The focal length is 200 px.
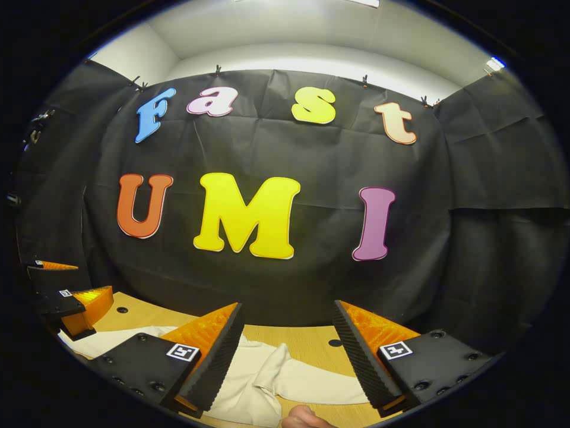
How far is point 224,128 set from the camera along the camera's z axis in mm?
694

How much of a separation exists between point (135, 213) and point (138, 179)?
17.4 cm

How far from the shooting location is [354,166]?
701 mm

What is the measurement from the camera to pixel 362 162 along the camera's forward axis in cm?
70.3

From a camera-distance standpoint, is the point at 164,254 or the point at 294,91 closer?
the point at 164,254

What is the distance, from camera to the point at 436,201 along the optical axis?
0.701 metres

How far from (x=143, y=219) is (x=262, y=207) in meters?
0.520

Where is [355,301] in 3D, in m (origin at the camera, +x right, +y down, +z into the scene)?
(0.289, 0.403, 0.665)

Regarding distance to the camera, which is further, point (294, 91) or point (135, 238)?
point (294, 91)

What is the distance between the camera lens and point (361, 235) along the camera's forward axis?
0.673m

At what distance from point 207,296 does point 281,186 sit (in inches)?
21.98

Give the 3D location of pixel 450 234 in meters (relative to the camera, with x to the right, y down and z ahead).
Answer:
(0.824, 0.109, 0.676)

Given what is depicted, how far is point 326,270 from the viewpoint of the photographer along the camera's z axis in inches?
25.98

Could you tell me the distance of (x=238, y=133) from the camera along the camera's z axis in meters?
0.700

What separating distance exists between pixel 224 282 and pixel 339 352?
507mm

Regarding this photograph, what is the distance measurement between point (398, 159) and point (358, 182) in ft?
0.860

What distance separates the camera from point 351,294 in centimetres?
66.5

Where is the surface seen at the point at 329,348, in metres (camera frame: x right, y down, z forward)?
(0.147, 0.516, 0.478)

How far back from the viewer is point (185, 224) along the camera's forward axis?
64.5cm

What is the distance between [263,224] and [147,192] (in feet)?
1.749
